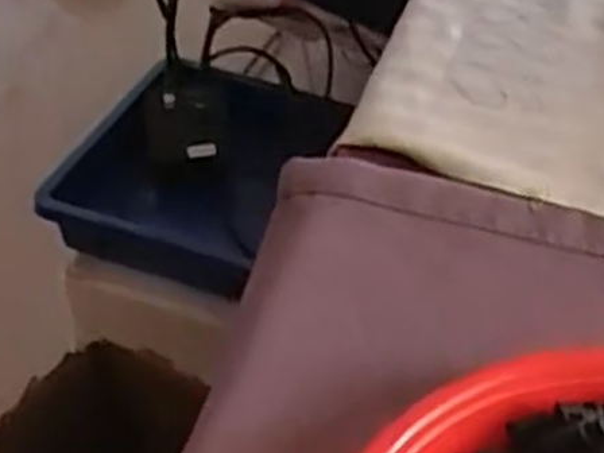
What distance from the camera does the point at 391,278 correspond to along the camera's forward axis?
1.673 ft

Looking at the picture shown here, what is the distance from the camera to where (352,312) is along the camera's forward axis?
500 millimetres

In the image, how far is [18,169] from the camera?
1932 mm

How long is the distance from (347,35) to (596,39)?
47.5 centimetres

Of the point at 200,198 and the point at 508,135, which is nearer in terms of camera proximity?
the point at 508,135

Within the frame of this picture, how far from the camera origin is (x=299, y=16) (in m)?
1.107

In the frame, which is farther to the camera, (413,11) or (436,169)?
(413,11)

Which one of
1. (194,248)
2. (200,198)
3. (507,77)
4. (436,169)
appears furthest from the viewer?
(200,198)

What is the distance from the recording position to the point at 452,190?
21.36 inches

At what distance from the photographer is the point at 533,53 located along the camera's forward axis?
65.0 centimetres

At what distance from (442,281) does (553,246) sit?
6.3 centimetres

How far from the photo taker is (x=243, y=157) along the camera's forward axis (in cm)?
106.4

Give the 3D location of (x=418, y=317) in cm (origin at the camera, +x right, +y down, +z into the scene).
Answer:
(5.7, 4.4, 49.6)

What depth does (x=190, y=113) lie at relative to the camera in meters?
1.040

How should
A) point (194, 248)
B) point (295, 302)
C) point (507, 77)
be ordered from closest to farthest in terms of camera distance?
1. point (295, 302)
2. point (507, 77)
3. point (194, 248)

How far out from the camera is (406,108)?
1.987 feet

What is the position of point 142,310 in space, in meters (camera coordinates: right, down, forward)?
(-0.142, 0.076, 0.952)

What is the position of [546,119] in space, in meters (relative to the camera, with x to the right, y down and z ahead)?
(0.144, -0.063, 0.595)

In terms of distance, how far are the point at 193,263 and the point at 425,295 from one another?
443 millimetres

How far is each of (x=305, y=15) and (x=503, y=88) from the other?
20.32 inches

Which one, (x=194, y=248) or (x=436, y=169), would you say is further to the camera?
(x=194, y=248)

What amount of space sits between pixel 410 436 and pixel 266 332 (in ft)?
0.351

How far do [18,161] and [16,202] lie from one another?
7.8cm
